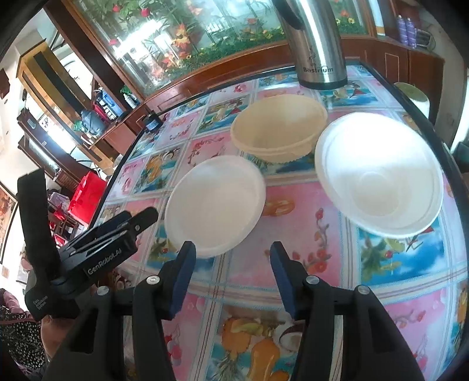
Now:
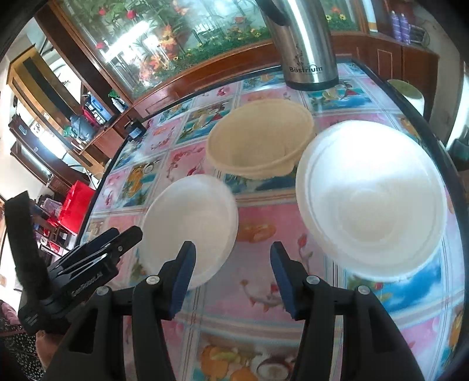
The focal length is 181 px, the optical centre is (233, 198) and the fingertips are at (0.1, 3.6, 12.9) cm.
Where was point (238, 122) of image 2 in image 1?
[258, 112]
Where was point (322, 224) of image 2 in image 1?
[336, 201]
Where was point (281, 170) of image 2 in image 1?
[300, 151]
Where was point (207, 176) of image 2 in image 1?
[233, 156]
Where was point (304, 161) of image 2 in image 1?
[320, 146]
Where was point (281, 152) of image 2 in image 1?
[299, 138]
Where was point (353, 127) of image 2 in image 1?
[361, 117]
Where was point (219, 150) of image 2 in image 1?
[243, 134]
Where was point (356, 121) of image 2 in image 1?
[363, 113]
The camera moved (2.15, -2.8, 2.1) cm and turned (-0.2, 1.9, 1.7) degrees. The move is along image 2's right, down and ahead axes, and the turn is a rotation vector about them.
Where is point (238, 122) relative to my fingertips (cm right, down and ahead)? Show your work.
Same point in image 1: (258, 112)
Lens distortion: too large to triangulate
Depth ~ 25.6 cm
Right of the camera ~ 0.8 cm
Down from the camera ~ -11.6 cm
From the fingertips = (right, down, depth) - fingertips = (0.8, -11.6, 25.6) - (0.1, 3.6, 12.9) = (0.7, -15.2, 12.7) cm
Would closing now pinch that exact spot? no
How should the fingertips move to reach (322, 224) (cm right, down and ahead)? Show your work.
Same point in image 1: (336, 201)
Lens distortion: too large to triangulate
Depth ~ 12.6 cm
Right of the camera ~ 6.9 cm
Down from the camera ~ 2.0 cm
From the fingertips = (right, down, depth) - fingertips = (6.9, 2.0, 12.6) - (0.1, 3.6, 12.9) = (6.8, -1.6, -0.3) cm
Would closing now pinch that exact spot? no
